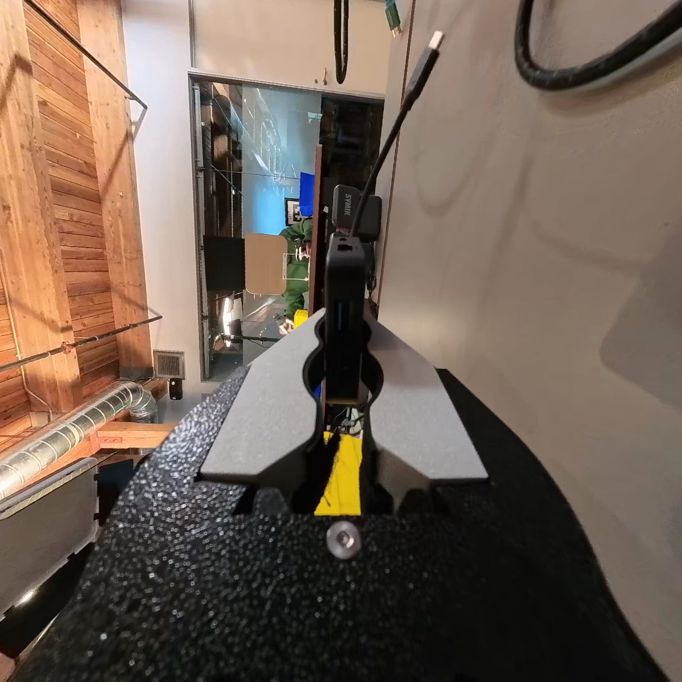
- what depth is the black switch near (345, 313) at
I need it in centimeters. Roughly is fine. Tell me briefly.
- I'd estimate 10 centimetres.
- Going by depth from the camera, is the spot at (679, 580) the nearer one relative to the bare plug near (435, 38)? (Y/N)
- Y
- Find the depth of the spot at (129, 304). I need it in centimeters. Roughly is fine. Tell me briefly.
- Its depth is about 369 centimetres.
